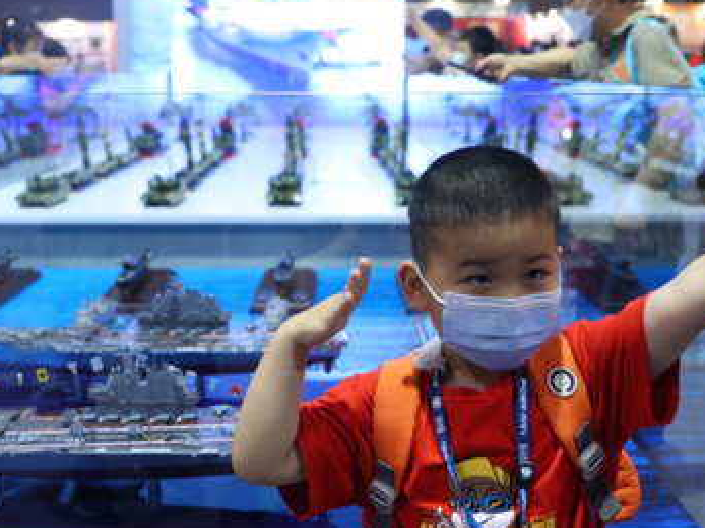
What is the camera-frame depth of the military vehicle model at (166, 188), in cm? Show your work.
Opposite edges: (142, 195), (184, 194)
True size across the line of sight ≈ 13.3 cm
Size in pixels = √((184 - 142)² + (195 - 194)²) = 42 px
Focal length ≈ 1020 px
Distance = focal length × true size / size in pixels = 1020 × 13.3 / 42 = 323.0 cm
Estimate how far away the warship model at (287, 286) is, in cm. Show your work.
Opposite edges: (253, 298), (315, 297)
True size across the line of sight ≈ 17.0 cm
Size in pixels = √((315 - 253)² + (298 - 297)²) = 62 px
Distance = focal length × true size / size in pixels = 1020 × 17.0 / 62 = 279.7 cm
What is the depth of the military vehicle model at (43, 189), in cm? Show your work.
Opposite edges: (18, 195), (68, 194)
True size across the line of sight ≈ 16.1 cm
Size in pixels = √((68 - 18)² + (195 - 194)²) = 50 px
Distance = focal length × true size / size in pixels = 1020 × 16.1 / 50 = 328.4 cm
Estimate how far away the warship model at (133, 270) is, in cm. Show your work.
Opposite edges: (145, 249), (123, 290)
True size across the line of sight ≈ 13.5 cm
Size in pixels = √((145 - 123)² + (290 - 249)²) = 47 px
Distance = focal length × true size / size in pixels = 1020 × 13.5 / 47 = 293.0 cm
